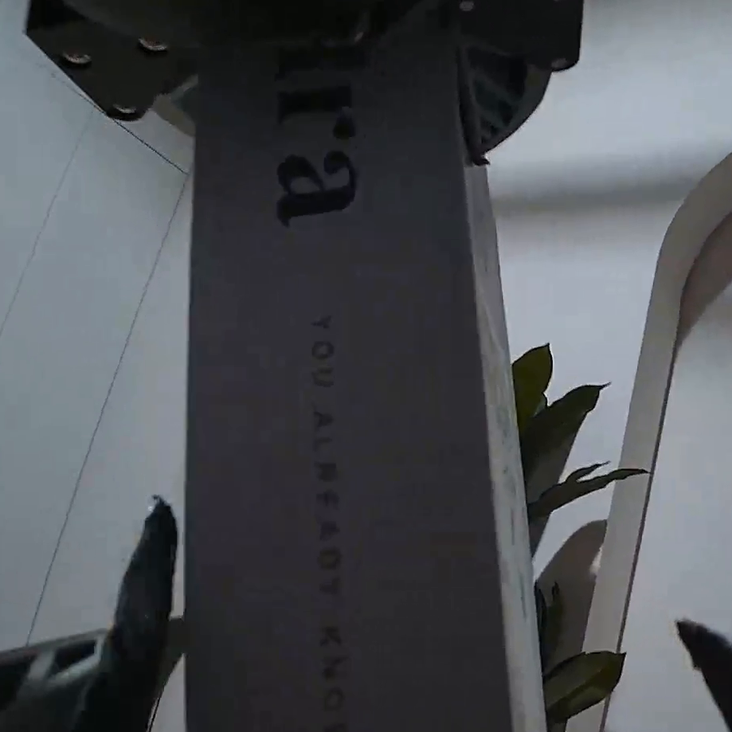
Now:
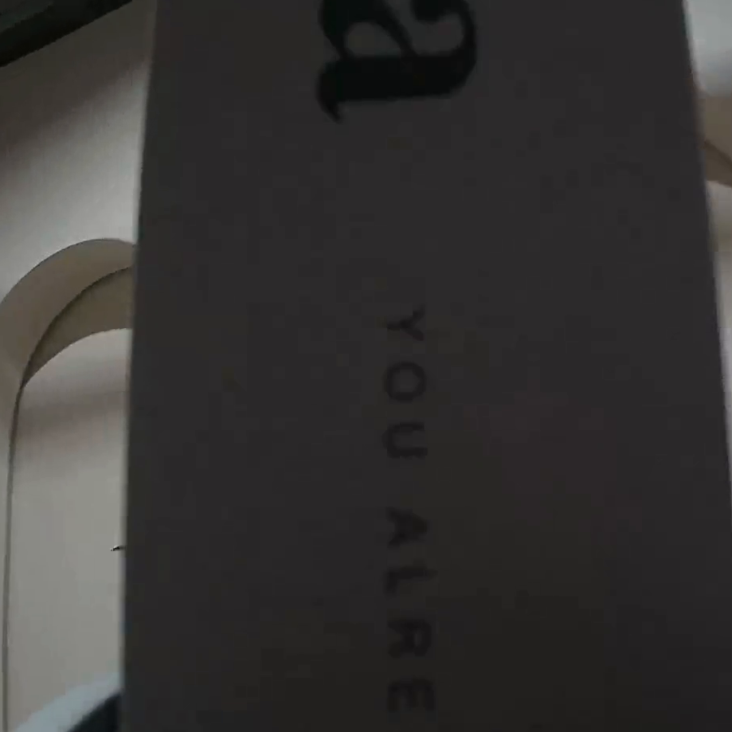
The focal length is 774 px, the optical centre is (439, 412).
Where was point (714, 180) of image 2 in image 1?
out of view
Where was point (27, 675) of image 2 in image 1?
hidden
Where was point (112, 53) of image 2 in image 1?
out of view
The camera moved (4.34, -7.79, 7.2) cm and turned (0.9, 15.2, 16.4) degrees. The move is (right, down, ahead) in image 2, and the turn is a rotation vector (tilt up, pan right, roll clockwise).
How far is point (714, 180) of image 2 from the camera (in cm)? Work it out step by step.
Same point in image 1: out of view, so can't triangulate
Depth ≈ 162.0 cm
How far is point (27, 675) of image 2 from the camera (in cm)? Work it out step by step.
Same point in image 1: hidden, so can't triangulate
Depth ≈ 194.8 cm
